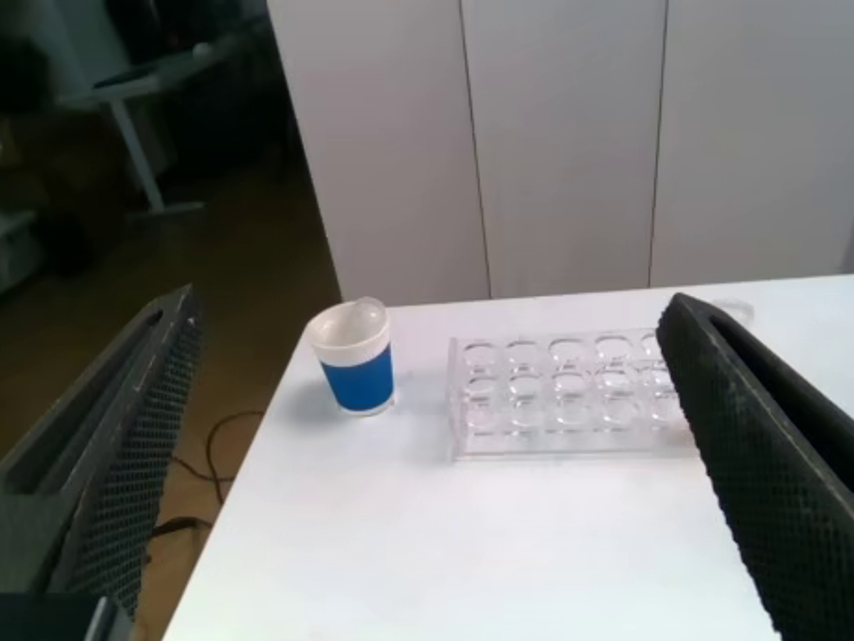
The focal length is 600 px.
[request] How much does the blue-and-white paper cup @ column 351, row 326 measure along its longest side?
[reply] Best guess, 0.108 metres.
